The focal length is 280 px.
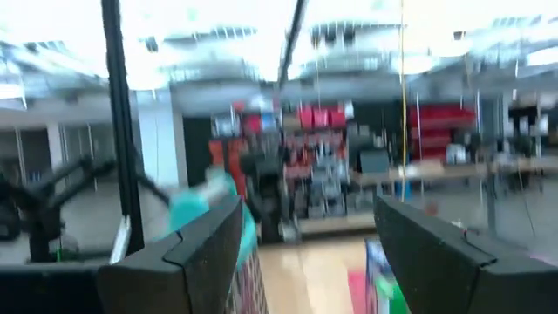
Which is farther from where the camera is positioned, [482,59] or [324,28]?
[482,59]

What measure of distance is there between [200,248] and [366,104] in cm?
364.6

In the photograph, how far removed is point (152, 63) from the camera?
322.6 centimetres

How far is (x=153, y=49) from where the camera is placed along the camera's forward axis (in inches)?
124.86

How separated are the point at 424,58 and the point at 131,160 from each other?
365.2cm

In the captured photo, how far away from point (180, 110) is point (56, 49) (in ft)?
4.886

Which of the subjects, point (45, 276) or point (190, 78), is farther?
point (190, 78)

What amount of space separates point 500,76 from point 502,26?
603mm

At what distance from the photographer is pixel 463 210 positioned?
3225 mm

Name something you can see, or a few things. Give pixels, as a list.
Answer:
- grater [200, 202]

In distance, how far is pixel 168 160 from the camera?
3.433 m

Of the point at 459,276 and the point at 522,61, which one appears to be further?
the point at 522,61

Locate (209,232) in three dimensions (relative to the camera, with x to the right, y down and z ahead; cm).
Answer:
(-1.8, 1.9, 7.4)

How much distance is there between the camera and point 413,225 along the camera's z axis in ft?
0.263

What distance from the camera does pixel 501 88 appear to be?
11.725 ft

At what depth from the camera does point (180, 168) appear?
135.39 inches

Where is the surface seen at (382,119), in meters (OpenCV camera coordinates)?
(1.266, -0.474, 3.493)

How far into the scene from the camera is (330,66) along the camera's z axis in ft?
11.096
